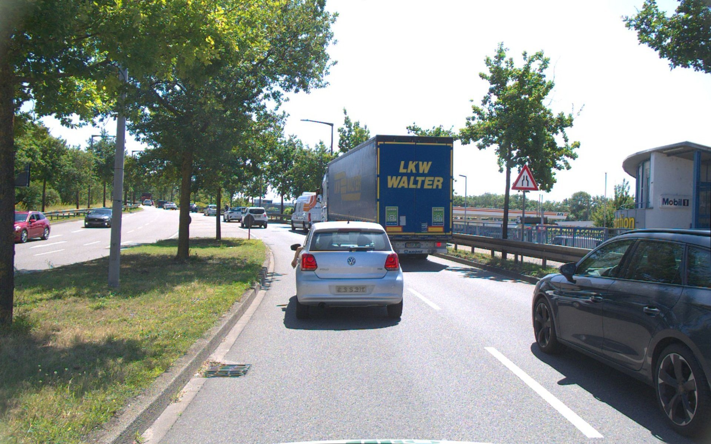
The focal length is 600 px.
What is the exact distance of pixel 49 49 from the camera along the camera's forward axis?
237 inches

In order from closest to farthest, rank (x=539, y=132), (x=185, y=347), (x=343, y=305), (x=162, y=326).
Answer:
(x=185, y=347)
(x=162, y=326)
(x=343, y=305)
(x=539, y=132)

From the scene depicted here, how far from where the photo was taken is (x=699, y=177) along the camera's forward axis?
2920 centimetres

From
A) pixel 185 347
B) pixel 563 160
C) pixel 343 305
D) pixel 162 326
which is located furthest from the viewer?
pixel 563 160

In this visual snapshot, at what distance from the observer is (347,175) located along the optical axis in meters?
25.5

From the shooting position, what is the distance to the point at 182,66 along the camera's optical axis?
718 cm

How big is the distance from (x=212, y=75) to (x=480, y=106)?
14.1 metres

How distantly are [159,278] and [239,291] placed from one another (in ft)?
10.4

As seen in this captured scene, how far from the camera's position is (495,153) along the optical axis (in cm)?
2110

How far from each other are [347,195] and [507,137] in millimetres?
9126

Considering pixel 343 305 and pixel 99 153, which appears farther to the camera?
pixel 99 153

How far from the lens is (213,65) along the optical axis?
7771mm

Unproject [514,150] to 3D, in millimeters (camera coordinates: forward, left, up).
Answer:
(20752, -5304, 2236)

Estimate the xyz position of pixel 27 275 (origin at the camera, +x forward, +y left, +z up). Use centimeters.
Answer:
(1511, 843, -137)

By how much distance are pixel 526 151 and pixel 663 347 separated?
14.5 m

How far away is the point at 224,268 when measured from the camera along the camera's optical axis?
15.2m

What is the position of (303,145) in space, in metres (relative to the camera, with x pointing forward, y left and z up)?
(67.97, 6.58, 7.86)

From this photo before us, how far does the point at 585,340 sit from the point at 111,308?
23.1ft

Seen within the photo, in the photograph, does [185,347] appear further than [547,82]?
No

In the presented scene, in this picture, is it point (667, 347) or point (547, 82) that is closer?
point (667, 347)

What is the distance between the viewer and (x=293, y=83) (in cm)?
1555

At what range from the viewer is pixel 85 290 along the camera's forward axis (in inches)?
444

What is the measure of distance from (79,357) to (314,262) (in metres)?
3.65
